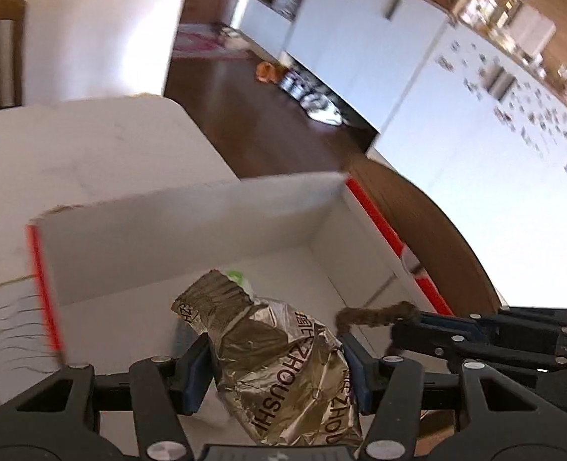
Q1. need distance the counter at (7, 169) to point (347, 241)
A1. 40.0 centimeters

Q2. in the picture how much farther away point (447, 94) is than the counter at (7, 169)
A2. 130.2 centimeters

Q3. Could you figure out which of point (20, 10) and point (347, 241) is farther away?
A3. Point (20, 10)

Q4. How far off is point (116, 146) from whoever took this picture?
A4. 43.4 centimeters

